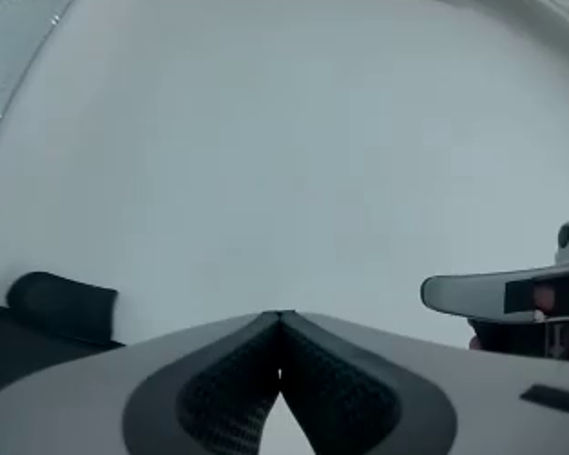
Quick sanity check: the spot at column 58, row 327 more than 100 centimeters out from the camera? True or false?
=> False
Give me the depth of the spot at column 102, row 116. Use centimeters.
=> Approximately 84.3 centimeters.
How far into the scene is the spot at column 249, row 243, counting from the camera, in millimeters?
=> Close to 860 millimeters.
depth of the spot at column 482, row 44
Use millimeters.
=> 1108 millimeters or so.
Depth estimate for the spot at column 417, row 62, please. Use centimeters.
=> Maybe 103.2 centimeters.
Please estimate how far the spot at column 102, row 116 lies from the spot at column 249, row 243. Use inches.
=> approx 28.4 inches
